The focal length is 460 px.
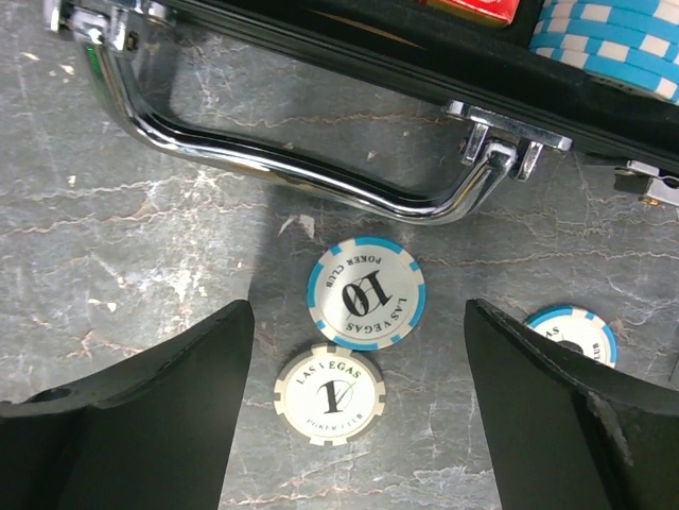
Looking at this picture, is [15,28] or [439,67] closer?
[439,67]

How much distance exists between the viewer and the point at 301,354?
0.16 meters

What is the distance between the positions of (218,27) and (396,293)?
94mm

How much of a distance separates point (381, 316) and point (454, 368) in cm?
3.4

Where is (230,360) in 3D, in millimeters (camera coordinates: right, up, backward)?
(-29, -28, -124)

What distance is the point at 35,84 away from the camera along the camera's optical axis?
0.466 ft

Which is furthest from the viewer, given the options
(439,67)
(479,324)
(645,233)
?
(645,233)

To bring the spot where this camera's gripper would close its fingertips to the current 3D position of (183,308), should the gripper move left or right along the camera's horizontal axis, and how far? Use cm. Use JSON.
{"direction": "left", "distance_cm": 6.0}

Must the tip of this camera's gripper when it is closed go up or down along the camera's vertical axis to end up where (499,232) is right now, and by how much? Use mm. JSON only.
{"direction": "up", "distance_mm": 25}

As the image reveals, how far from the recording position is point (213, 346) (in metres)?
0.11

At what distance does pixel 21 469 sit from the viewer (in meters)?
0.05

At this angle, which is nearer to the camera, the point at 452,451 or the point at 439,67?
the point at 439,67

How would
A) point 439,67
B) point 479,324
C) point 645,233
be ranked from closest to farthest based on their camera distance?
point 439,67 → point 479,324 → point 645,233

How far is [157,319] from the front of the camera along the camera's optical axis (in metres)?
0.16

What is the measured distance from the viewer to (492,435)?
0.383ft

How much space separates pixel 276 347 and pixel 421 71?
0.10m

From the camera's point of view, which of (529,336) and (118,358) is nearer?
(529,336)

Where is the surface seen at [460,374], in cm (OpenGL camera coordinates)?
(4.5, -4.4, -16.4)

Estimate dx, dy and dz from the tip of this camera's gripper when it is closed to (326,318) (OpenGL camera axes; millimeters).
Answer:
(-11, -4, -8)

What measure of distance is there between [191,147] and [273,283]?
0.165 feet

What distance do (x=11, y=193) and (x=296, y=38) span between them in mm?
108

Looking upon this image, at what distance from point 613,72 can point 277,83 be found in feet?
0.30

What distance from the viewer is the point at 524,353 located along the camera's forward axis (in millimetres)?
94

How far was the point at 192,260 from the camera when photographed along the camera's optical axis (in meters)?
0.15

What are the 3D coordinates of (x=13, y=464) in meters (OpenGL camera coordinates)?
(-0.037, -0.024, -0.053)

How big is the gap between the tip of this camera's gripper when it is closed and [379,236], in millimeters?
25

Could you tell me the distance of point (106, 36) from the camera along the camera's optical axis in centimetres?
11.0
